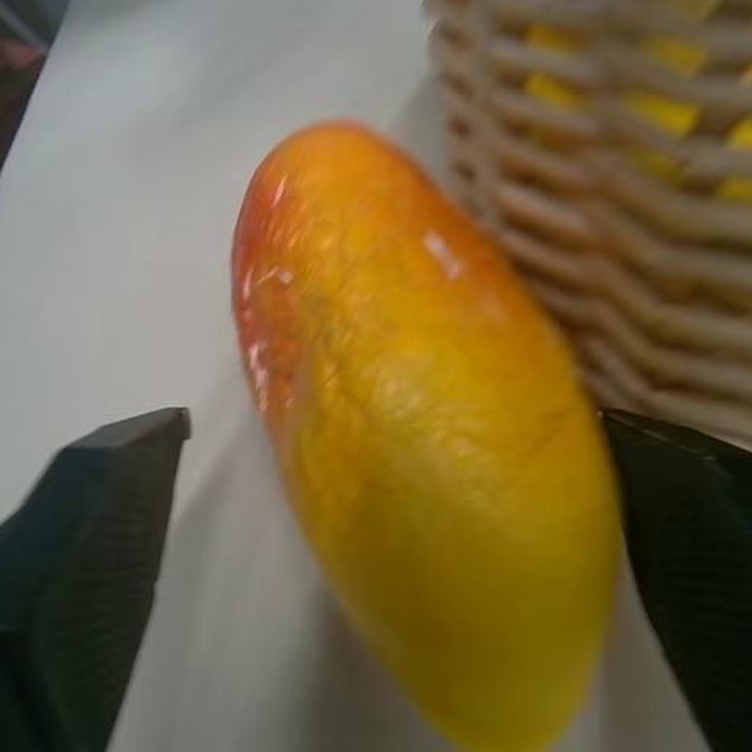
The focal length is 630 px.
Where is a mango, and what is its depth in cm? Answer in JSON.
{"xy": [432, 424], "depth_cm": 7.8}
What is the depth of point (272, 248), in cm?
10.4
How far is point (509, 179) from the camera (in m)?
0.097
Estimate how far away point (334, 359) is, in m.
0.087
